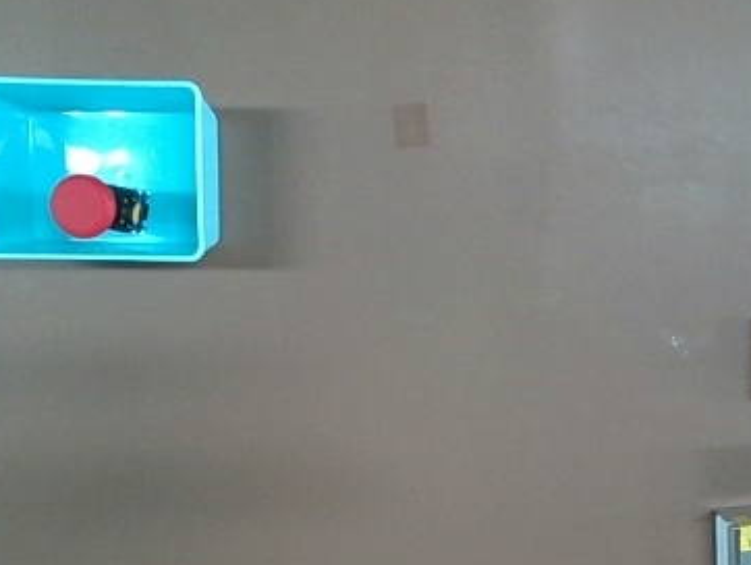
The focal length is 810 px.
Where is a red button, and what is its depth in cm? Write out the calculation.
Pixel: (81, 200)
Edge pixels: (50, 206), (115, 206)
Size in pixels = 115 − 50 = 65 px
Actual size ≈ 3.9 cm
Distance from the camera = focal length × actual size ÷ size in pixels = 810 × 3.9 ÷ 65 = 48.6 cm
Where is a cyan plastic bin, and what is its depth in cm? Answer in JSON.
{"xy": [32, 129], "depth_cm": 55.0}
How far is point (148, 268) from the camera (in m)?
0.568
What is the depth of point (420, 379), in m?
0.586
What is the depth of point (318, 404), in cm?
58.6
